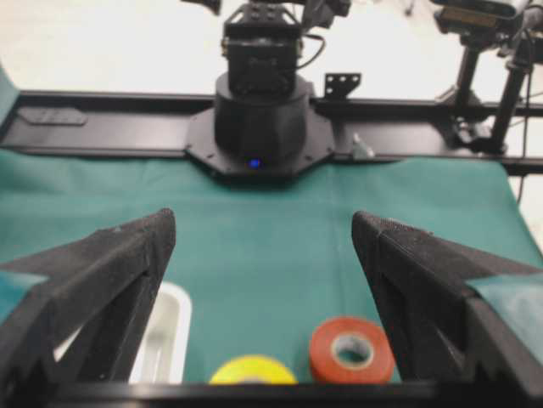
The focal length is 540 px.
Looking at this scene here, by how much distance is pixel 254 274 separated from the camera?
22.63 inches

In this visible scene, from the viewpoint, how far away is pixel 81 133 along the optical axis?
2.623 ft

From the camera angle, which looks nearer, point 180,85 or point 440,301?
point 440,301

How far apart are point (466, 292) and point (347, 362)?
40.8 cm

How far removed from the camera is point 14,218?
639 millimetres

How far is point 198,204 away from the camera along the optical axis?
667mm

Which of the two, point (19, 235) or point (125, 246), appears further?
point (19, 235)

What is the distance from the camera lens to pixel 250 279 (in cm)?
57.0

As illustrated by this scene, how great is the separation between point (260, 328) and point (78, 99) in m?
0.533

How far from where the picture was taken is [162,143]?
78.0 cm

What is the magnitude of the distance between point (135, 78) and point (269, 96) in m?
1.995

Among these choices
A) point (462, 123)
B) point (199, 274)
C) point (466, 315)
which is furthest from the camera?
point (462, 123)

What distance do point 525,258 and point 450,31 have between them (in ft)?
0.883

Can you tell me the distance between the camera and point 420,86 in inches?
96.17

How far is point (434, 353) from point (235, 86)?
1.991 feet

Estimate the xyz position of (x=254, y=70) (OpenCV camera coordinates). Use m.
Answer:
(-0.013, -0.164, 0.686)

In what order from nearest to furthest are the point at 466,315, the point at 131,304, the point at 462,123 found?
the point at 466,315 → the point at 131,304 → the point at 462,123

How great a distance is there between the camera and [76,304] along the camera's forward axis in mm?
105

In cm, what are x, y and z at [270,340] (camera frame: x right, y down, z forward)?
(0.5, 12.8, 50.5)

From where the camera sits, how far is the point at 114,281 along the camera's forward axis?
4.84 inches

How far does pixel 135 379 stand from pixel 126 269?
0.370 m

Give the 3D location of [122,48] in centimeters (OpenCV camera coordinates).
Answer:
(-74.3, -79.7, 285.1)

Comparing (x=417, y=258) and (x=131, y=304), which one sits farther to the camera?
(x=131, y=304)
